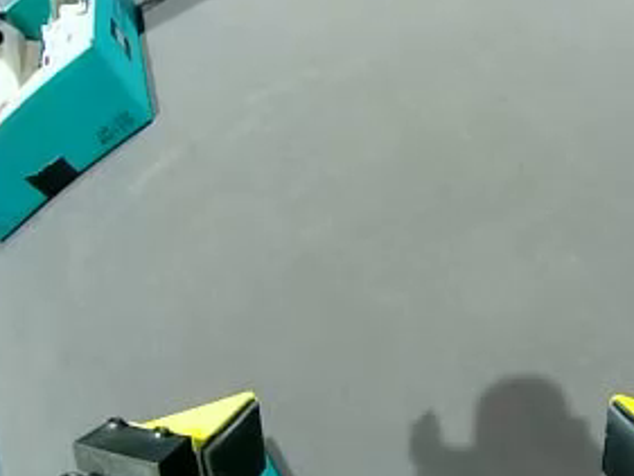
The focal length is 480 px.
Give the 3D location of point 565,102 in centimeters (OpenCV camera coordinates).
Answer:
(23.3, -13.4, 40.3)

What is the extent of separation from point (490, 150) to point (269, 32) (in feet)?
1.074

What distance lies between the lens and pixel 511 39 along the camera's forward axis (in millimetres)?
454

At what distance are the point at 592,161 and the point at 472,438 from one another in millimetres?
263

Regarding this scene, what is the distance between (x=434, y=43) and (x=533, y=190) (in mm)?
210

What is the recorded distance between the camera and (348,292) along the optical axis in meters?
0.393

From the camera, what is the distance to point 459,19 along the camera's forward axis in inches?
19.18

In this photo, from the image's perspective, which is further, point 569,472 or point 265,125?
point 265,125

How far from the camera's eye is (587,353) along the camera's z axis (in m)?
0.311

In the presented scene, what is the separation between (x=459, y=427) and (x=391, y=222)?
7.08 inches

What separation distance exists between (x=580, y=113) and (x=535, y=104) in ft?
0.149

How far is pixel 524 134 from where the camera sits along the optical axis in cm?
40.2

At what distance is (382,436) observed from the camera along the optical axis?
33.7 centimetres

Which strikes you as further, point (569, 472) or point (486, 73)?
point (486, 73)

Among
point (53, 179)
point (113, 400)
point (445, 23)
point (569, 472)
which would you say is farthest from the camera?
point (53, 179)

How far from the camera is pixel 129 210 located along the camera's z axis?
1.678ft

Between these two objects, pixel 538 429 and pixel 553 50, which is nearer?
pixel 538 429

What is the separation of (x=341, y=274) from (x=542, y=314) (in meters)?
0.167

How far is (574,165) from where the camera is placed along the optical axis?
1.228 ft

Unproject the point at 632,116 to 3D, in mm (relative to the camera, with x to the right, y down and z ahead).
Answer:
(296, -121, 374)

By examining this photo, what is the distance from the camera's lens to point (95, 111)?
0.511 metres

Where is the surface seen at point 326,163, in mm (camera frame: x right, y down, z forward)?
(7, -70, 453)

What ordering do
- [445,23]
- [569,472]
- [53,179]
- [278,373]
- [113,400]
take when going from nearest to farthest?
[569,472], [278,373], [113,400], [445,23], [53,179]
